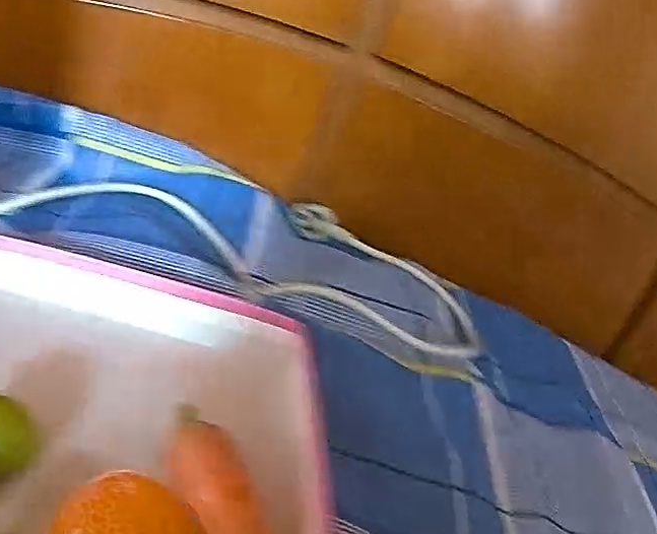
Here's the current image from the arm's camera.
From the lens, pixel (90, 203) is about 415mm away.
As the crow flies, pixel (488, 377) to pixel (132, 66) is 364mm.
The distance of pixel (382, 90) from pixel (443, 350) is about 231mm.
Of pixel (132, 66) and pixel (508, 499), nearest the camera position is pixel (508, 499).
